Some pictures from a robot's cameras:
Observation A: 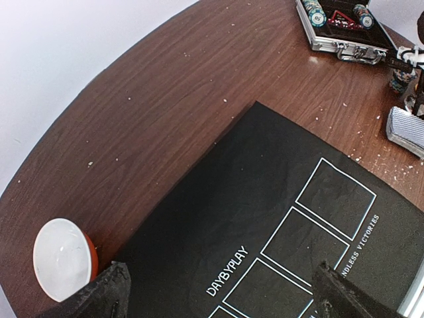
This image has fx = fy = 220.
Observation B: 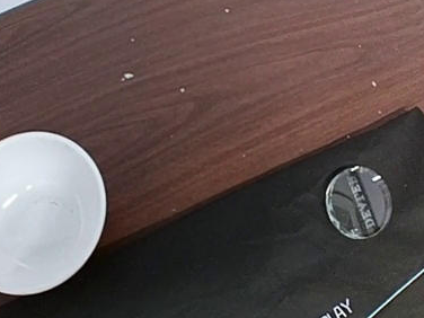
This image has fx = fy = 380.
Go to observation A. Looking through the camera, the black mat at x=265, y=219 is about 0.273 metres away.
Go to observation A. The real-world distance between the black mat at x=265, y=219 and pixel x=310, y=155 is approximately 0.107 metres.
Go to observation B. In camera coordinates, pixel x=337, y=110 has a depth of 0.351 metres.
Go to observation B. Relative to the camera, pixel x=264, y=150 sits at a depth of 0.326 metres.
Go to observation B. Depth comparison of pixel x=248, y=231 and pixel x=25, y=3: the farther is pixel x=25, y=3.
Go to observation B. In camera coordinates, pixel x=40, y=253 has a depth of 0.264 metres.
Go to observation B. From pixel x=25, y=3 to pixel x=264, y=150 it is 0.335 metres.
